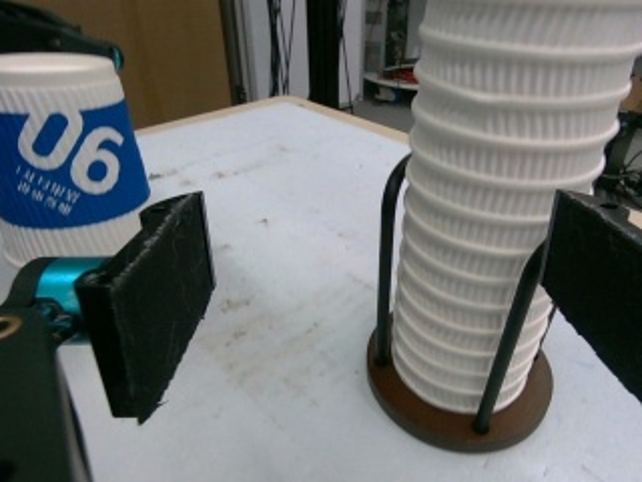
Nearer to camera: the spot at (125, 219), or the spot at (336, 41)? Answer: the spot at (125, 219)
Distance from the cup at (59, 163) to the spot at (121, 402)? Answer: 16.8 cm
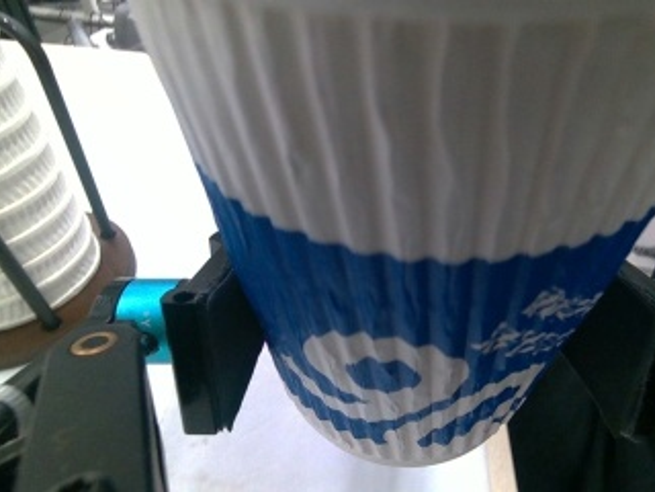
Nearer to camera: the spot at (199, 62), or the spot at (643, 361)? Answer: the spot at (199, 62)
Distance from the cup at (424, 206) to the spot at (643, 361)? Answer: 5.0 cm
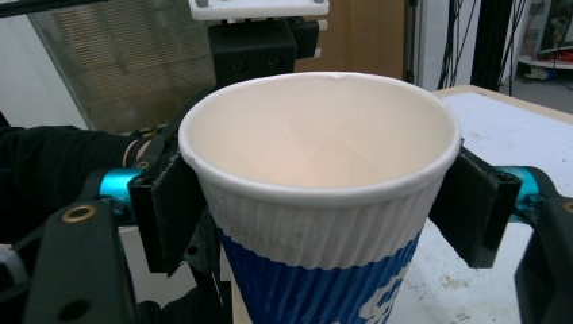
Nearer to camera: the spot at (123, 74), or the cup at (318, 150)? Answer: the cup at (318, 150)
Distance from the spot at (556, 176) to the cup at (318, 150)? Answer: 38.7 cm
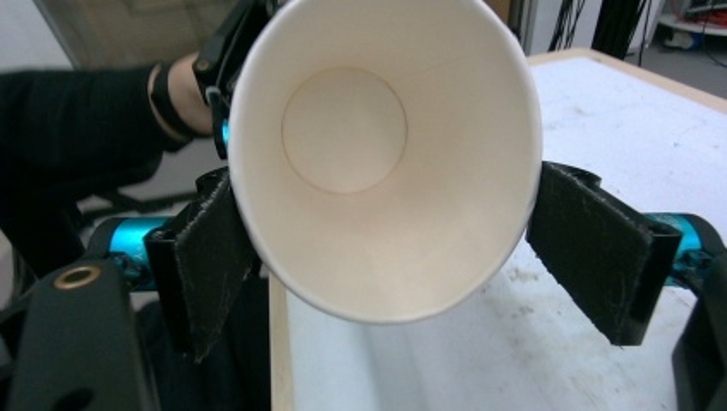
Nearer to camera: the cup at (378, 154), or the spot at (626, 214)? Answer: the spot at (626, 214)
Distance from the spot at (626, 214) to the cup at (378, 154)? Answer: 8.8 cm
